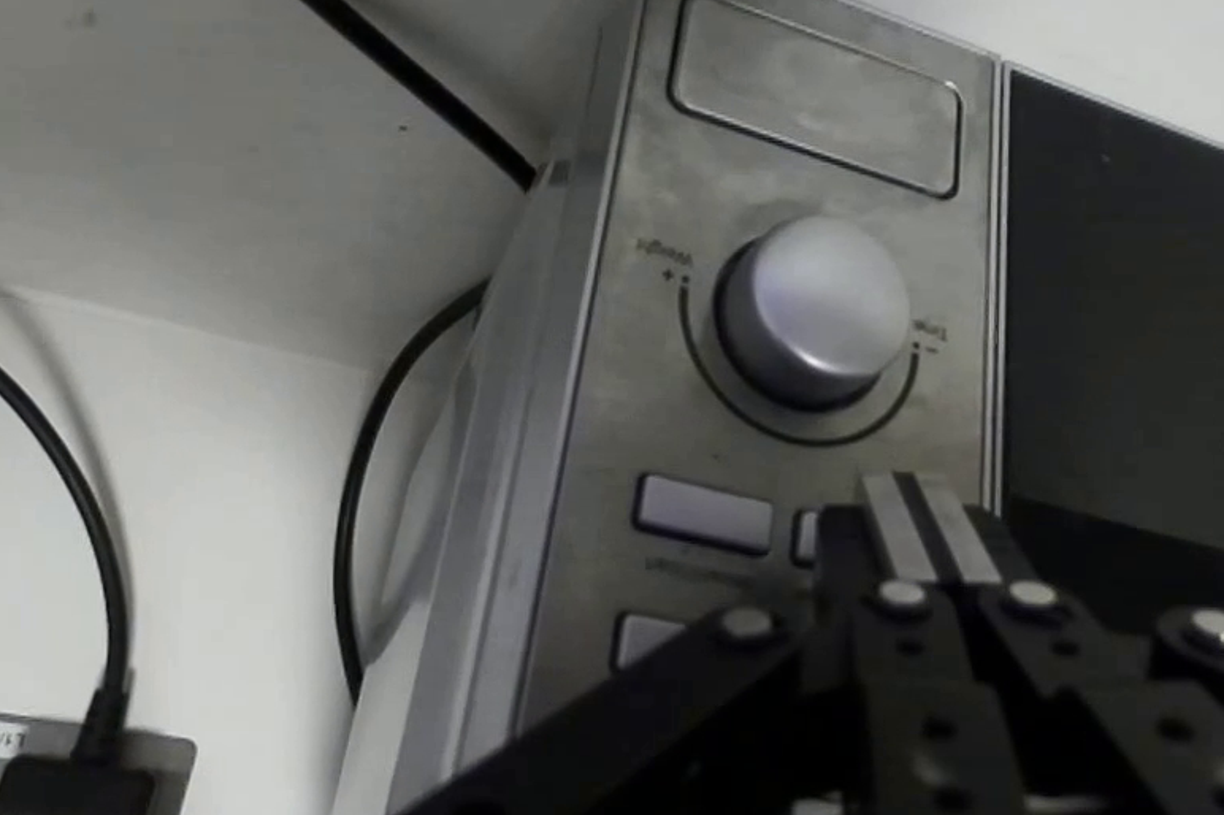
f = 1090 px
Pulling the round knob toward the side edge of the photo it's farthest from: left or right?
Left.
Which way should the round knob be pushed to move it toward the middle of the photo, left or right?
Left.
